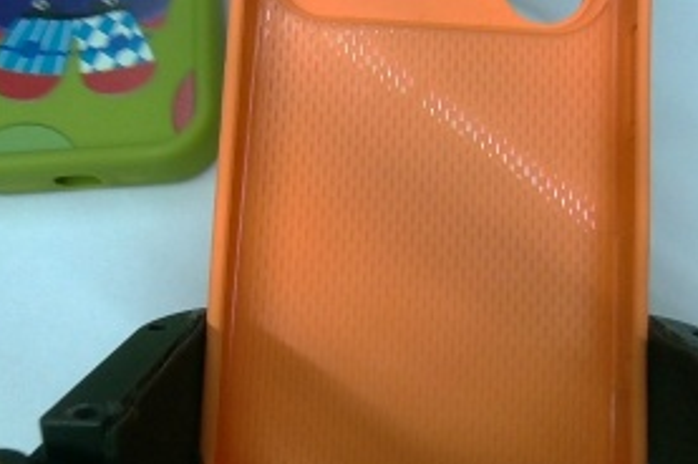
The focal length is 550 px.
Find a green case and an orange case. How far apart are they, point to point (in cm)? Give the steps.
Green case: at (69, 92), depth ≈ 13.7 cm
Orange case: at (422, 435), depth ≈ 8.4 cm
Difference in the image plane ≈ 11.1 cm
Depth difference = 13.7 − 8.4 = 5.3 cm
Straight-line distance = √(difference in the image plane² + depth difference²) = √(11.1² + 5.3²) = 12.3 cm
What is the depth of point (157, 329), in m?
0.08
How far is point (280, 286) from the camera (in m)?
0.09
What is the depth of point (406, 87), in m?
0.09
